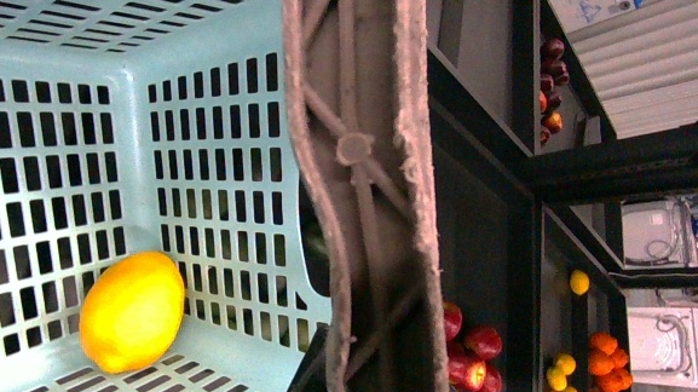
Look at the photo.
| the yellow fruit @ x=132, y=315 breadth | 7.7 cm |
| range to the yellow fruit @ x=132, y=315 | 30.0 cm |
